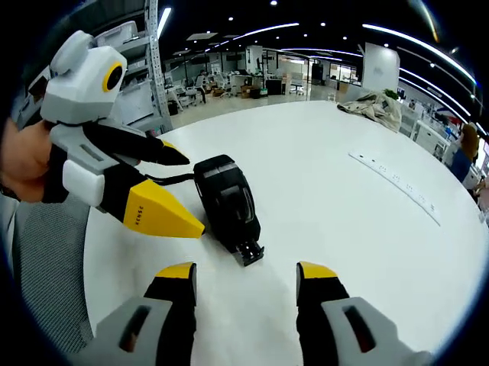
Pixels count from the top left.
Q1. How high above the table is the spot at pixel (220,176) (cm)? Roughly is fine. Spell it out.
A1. Eight centimetres.

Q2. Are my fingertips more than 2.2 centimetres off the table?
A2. Yes.

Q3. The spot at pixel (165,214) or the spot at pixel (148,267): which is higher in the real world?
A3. The spot at pixel (165,214).

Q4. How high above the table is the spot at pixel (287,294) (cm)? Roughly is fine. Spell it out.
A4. Zero centimetres.

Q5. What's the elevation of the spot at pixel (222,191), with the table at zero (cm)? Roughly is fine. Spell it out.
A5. Eight centimetres.

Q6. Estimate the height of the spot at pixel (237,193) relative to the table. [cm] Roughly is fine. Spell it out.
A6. Seven centimetres.

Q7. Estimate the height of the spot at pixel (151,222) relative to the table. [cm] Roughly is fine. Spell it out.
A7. Eleven centimetres.

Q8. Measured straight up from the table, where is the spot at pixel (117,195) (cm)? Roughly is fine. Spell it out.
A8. Thirteen centimetres.

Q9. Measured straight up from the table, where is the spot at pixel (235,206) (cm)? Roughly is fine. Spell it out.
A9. Six centimetres.

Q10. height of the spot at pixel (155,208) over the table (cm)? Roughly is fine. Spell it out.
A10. Twelve centimetres.

